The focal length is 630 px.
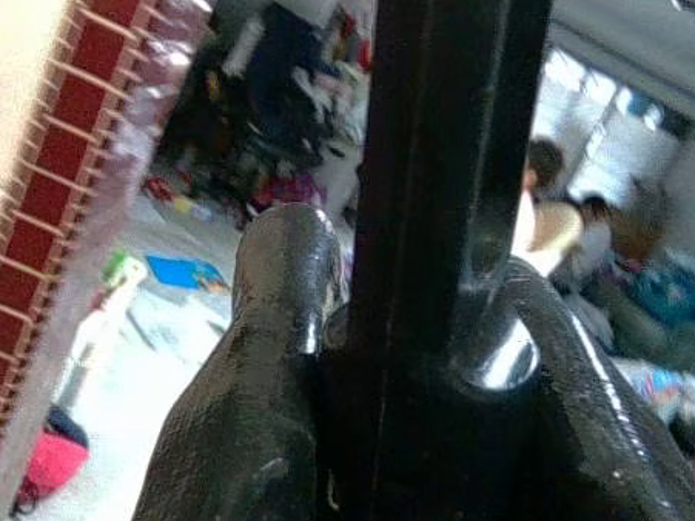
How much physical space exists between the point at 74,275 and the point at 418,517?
1.993 feet

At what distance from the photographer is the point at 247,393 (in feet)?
0.20

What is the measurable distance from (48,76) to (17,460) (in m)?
0.49

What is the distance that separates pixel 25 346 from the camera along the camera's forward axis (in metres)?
0.58

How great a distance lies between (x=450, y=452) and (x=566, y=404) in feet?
0.04

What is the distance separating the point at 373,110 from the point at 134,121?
543mm

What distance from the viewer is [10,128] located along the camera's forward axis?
0.51 metres

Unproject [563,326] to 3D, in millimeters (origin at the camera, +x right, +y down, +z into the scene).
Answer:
(24, 7, 71)

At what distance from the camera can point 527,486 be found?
0.06 metres

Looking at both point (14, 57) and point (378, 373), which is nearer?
point (378, 373)

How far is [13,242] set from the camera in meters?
0.54

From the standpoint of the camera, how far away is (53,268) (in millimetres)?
547

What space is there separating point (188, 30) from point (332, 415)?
59.4 cm

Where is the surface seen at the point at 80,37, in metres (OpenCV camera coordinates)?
(-0.207, -0.173, 0.484)

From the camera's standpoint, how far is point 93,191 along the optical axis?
0.53 metres

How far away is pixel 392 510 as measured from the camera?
6.2cm

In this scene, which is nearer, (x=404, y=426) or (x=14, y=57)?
(x=404, y=426)

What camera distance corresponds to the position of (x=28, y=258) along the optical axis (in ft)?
1.78

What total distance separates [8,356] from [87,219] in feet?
0.49

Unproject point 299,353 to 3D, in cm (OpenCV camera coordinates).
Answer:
(-0.5, 1.0, 6.7)
